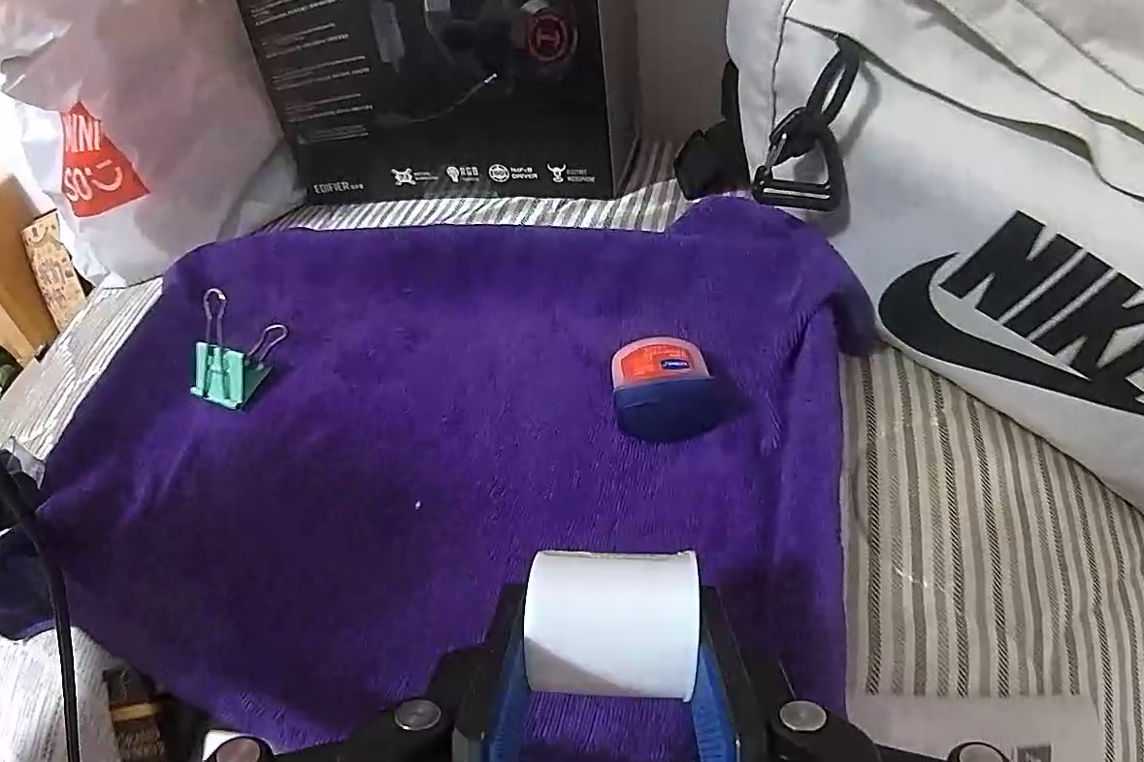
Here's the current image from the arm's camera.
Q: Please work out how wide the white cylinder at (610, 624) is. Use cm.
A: 3.1
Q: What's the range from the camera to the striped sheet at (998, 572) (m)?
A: 0.171
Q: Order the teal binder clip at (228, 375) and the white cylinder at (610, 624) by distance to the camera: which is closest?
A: white cylinder
